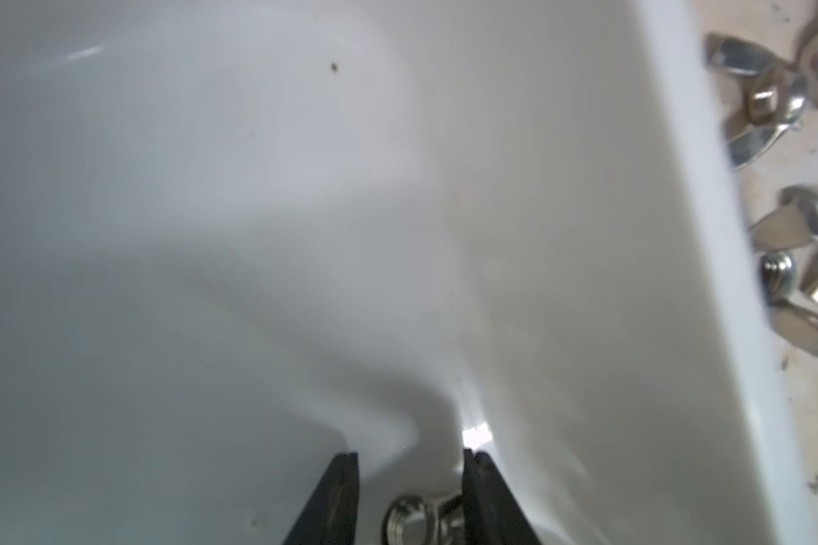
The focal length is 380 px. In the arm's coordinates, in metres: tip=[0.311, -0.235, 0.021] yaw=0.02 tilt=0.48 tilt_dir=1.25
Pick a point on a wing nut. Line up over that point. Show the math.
Wing nut: pixel (413, 535)
Going straight down, the gripper lands at: (418, 461)
Offset right in the picture ≈ -0.002 m
Offset up in the picture ≈ -0.013 m
Picture right, in the arm's axes = (cos(yaw), sin(yaw)) = (cos(0.02), sin(0.02)) = (1.000, 0.020)
Picture up, in the arm's axes = (-sin(yaw), cos(yaw)) = (-0.020, 1.000)
Move = offset right × picture right + offset up × picture up = -0.002 × (1.000, 0.020) + (-0.013) × (-0.020, 1.000) = (-0.002, -0.013) m
Target = tip + move = (0.311, -0.235) + (-0.002, -0.013) = (0.309, -0.248) m
Length of the move = √((-0.002)² + (-0.013)²) = 0.013 m
Lined up to begin with (within 0.02 m)? 0.013 < 0.02, so yes
